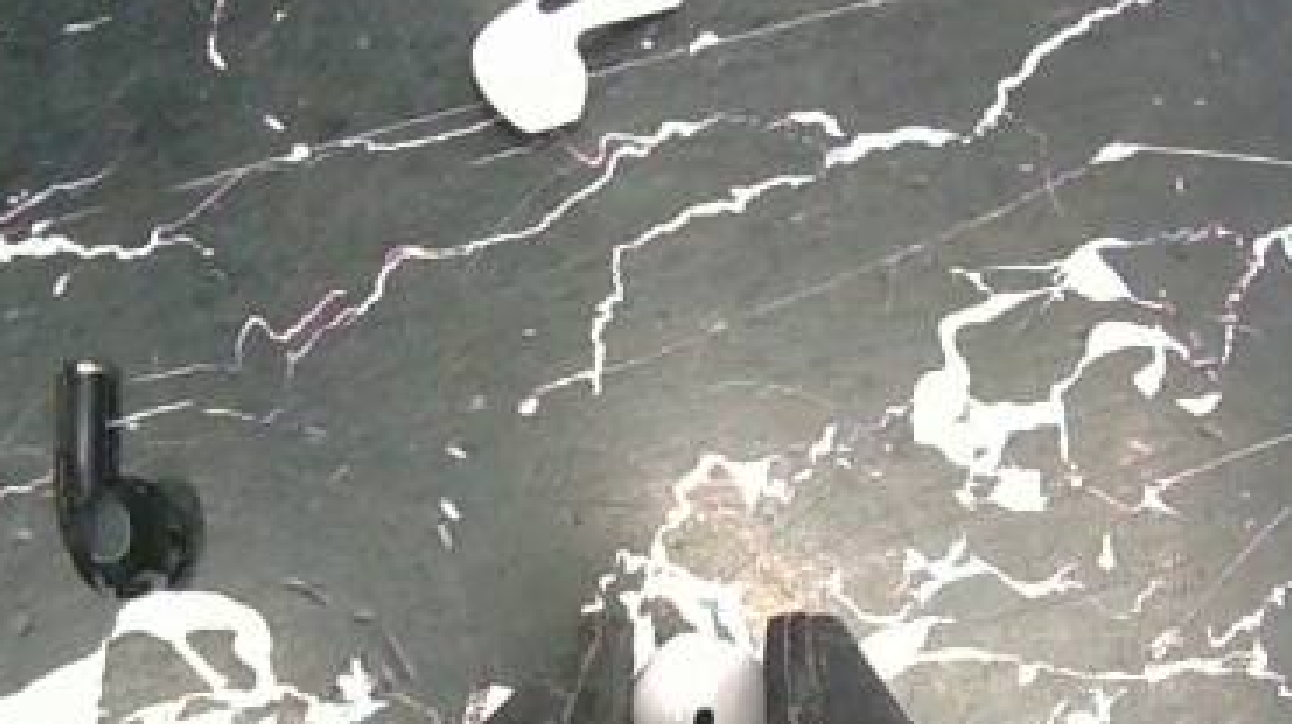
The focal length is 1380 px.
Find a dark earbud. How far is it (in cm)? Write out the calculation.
Position in the image: (124, 529)
Opposite edges: (56, 389), (156, 589)
Apparent size = √((156 − 56)² + (589 − 389)²) = 224 px
Real size ≈ 3.0 cm
Depth = focal length × real size ÷ apparent size = 1380 × 3.0 ÷ 224 = 18.5 cm
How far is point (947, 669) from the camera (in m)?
0.193
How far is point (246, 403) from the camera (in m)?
0.186
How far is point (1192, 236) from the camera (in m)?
0.205
